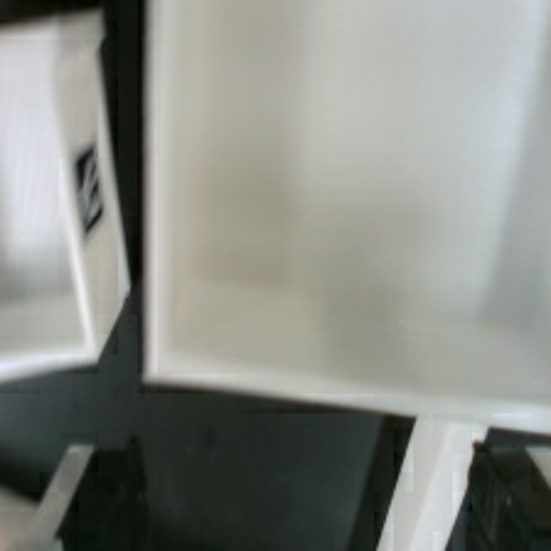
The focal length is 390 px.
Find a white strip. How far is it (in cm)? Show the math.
Pixel: (443, 480)
Opposite edges: (400, 477), (460, 497)
Size in the image = sqrt((460 - 400)**2 + (497 - 477)**2) = 63 px
True size ~ 3.8 cm
Distance from the camera = focal length * true size / size in the image = 390 * 3.8 / 63 = 23.5 cm
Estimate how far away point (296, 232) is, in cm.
21.7
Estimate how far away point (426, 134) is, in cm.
20.4
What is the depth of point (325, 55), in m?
0.196
